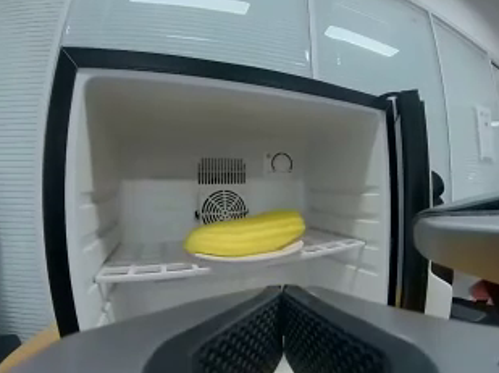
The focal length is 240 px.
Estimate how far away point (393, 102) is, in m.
0.311
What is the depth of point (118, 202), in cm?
31.9
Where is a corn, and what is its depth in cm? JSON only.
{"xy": [270, 231], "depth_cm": 27.9}
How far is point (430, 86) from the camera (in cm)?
137.5
